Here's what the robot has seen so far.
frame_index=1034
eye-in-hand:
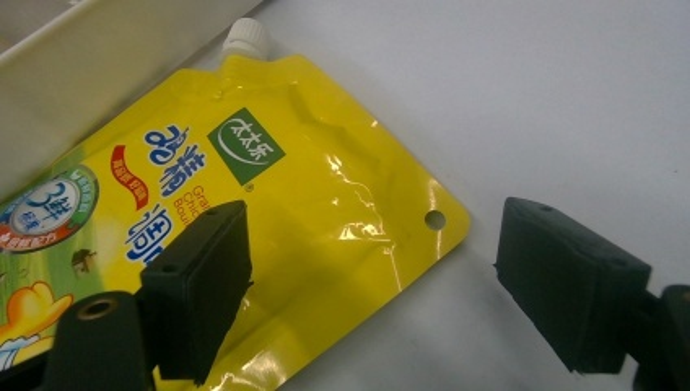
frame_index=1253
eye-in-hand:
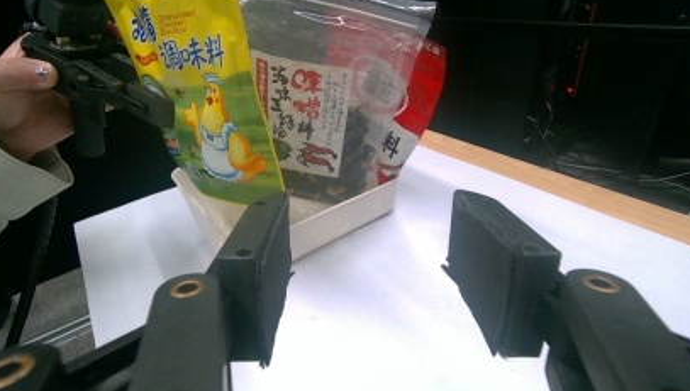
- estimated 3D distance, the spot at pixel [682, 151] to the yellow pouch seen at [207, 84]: 209.3 cm
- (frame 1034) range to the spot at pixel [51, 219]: 13.9 cm
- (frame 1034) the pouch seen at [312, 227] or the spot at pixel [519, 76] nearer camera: The pouch seen at [312, 227]
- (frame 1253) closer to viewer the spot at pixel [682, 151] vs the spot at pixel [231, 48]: The spot at pixel [231, 48]
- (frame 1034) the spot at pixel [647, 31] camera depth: 14.0 cm
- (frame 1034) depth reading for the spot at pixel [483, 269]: 11.2 cm
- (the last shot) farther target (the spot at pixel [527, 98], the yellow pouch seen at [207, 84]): The spot at pixel [527, 98]
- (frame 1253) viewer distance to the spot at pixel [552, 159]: 184.3 cm
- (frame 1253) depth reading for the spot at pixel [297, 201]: 43.8 cm
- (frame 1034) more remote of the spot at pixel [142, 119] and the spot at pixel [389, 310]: The spot at pixel [142, 119]
